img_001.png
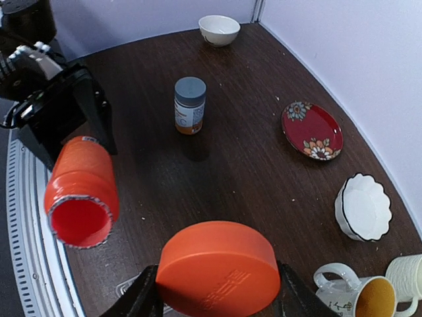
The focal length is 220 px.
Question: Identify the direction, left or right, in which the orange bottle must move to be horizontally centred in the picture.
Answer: right

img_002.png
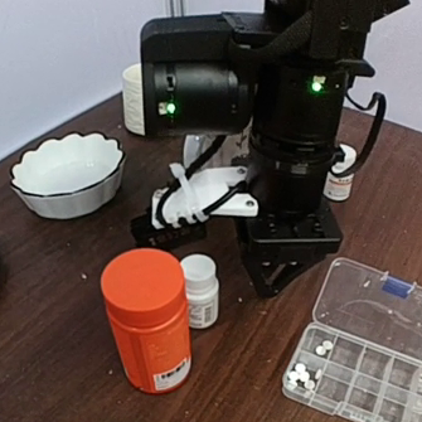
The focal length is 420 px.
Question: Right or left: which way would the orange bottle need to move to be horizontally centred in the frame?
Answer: right

